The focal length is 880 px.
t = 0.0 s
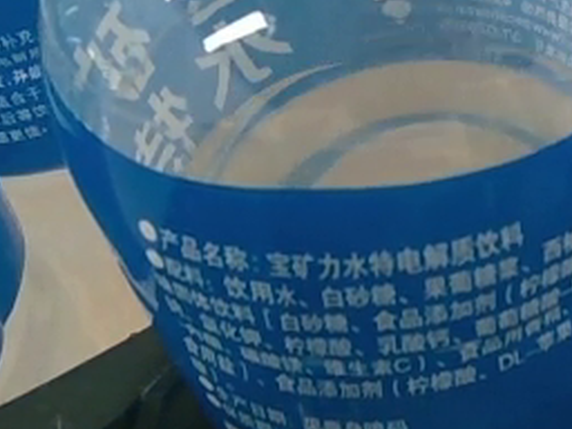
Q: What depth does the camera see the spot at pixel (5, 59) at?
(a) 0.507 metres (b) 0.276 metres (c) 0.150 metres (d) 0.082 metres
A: (c) 0.150 metres
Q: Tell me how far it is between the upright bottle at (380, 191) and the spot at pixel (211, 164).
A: 0.012 metres
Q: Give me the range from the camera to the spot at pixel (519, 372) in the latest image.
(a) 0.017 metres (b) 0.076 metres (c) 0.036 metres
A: (b) 0.076 metres
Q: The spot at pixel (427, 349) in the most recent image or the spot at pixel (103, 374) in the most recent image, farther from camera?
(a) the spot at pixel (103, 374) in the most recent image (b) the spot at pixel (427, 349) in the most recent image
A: (a) the spot at pixel (103, 374) in the most recent image
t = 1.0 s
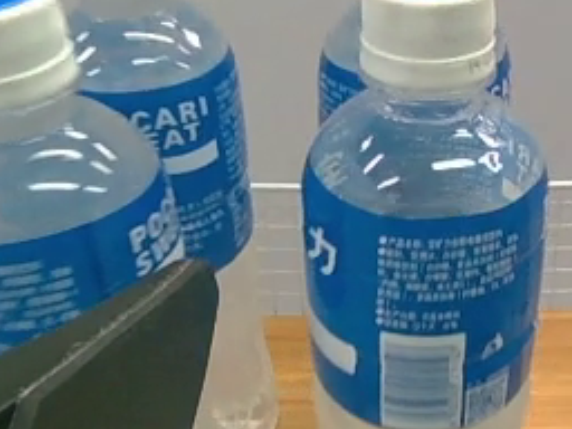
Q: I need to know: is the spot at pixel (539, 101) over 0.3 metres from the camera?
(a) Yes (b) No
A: (a) Yes
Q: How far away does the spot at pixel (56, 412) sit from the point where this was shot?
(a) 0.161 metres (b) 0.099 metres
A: (b) 0.099 metres
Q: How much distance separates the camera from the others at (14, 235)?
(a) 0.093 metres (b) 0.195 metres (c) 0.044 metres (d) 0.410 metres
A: (b) 0.195 metres
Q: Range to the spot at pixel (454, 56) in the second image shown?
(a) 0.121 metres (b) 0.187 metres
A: (b) 0.187 metres
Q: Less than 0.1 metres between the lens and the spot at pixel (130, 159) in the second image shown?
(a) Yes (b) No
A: (b) No
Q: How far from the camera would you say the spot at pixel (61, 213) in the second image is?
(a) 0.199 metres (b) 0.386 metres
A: (a) 0.199 metres
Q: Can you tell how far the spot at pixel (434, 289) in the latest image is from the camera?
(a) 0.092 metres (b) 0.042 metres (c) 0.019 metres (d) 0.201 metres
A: (d) 0.201 metres
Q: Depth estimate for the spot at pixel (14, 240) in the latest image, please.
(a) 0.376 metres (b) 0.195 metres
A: (b) 0.195 metres
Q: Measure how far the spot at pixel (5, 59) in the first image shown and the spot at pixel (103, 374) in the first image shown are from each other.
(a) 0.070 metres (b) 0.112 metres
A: (a) 0.070 metres
